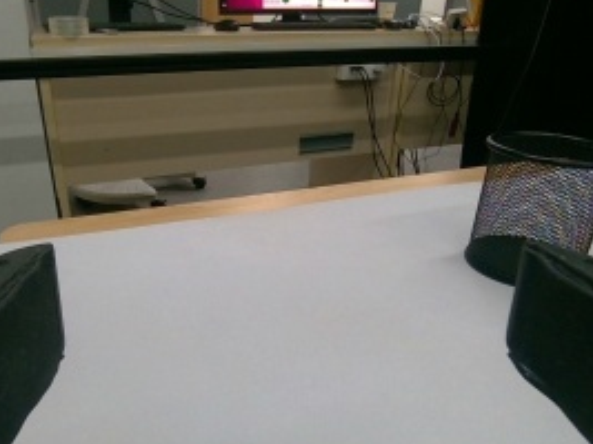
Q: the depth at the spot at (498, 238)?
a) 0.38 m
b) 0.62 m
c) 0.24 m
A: a)
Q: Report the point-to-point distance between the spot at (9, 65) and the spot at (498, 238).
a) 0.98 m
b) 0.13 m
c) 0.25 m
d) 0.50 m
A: a)
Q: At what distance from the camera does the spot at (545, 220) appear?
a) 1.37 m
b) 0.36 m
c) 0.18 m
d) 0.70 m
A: b)
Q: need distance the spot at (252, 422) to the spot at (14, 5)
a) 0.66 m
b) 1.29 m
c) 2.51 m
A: b)
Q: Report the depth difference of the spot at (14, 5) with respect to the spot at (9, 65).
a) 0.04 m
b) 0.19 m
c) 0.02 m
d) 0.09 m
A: b)
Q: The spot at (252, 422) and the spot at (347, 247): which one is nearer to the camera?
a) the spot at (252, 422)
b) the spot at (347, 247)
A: a)
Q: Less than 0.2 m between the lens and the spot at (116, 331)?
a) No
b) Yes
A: a)
